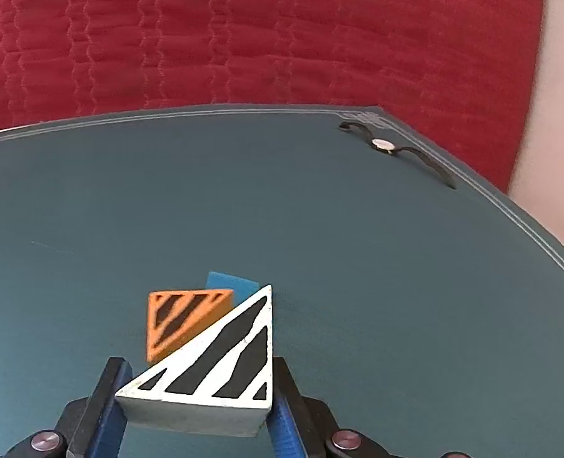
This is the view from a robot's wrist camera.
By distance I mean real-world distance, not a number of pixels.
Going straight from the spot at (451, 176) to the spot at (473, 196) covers 0.045 m.
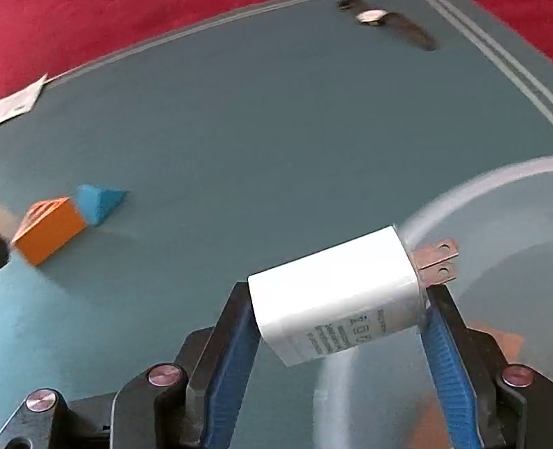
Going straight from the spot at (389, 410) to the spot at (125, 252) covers 0.202 m.
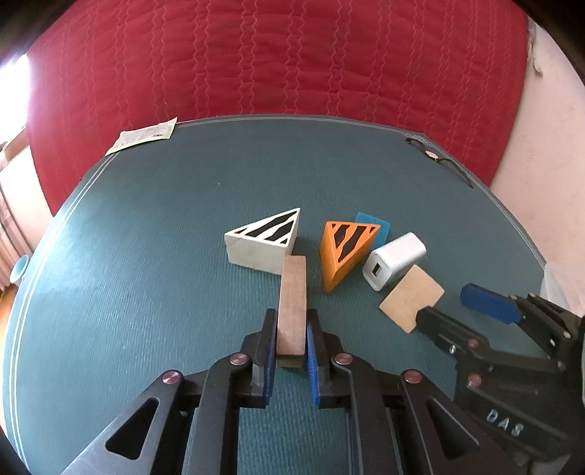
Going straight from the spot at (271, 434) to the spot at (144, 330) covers 0.101 m.
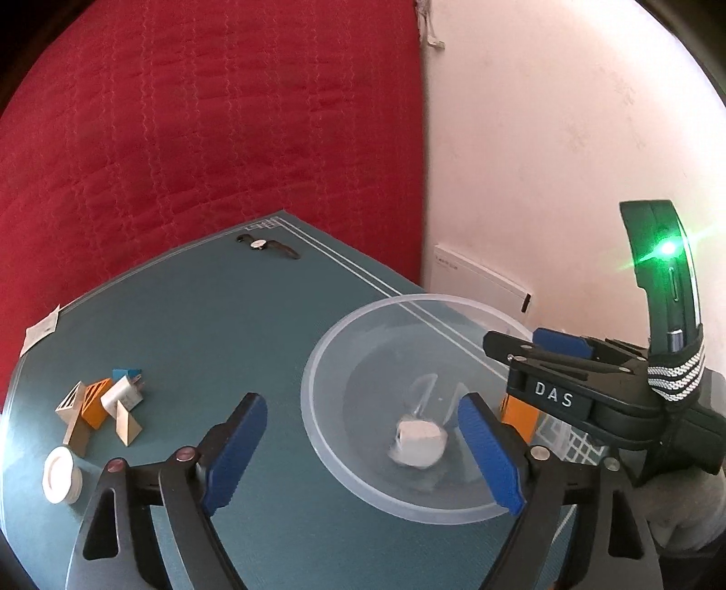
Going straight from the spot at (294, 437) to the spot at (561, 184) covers 0.760 m.
